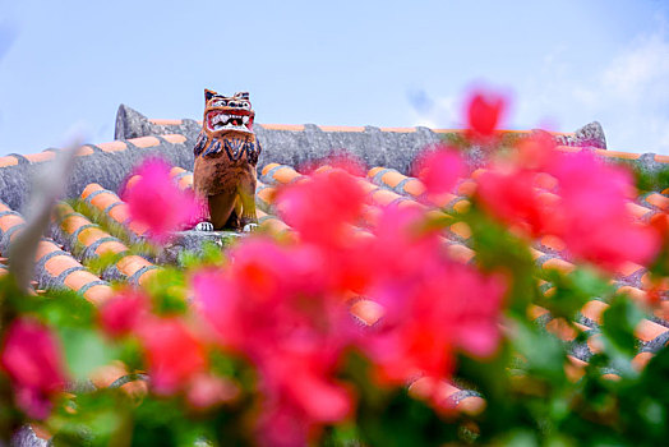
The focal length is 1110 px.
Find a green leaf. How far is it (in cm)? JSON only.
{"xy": [84, 350], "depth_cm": 56.6}
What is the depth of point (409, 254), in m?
0.529
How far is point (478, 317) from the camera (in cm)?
53.0
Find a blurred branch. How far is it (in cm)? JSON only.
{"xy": [40, 212], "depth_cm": 54.2}
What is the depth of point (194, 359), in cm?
53.6
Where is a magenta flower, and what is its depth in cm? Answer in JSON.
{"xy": [160, 201], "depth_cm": 67.0}
